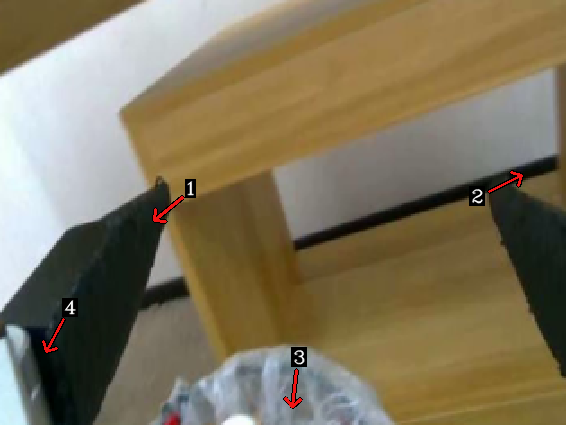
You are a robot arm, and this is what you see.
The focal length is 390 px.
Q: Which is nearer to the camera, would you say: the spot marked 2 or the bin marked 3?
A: The bin marked 3.
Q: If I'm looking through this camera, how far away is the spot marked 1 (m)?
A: Around 0.116 m.
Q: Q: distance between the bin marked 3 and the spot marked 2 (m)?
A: Around 0.799 m.
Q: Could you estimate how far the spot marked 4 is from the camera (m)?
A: Around 0.075 m.
